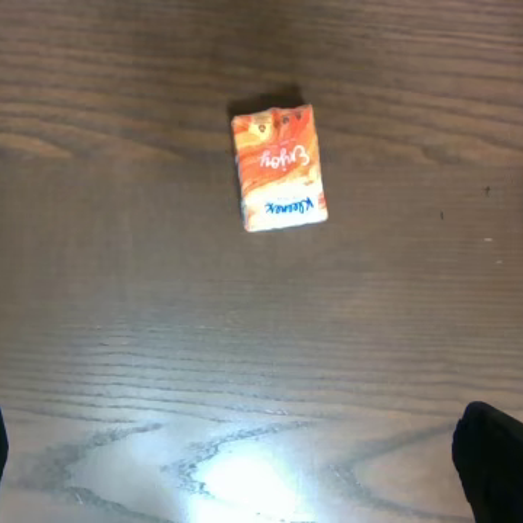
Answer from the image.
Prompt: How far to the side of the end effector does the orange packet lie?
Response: right: 2.9 centimetres

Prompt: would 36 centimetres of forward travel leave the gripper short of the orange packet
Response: nope

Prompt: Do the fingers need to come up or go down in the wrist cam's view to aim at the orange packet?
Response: up

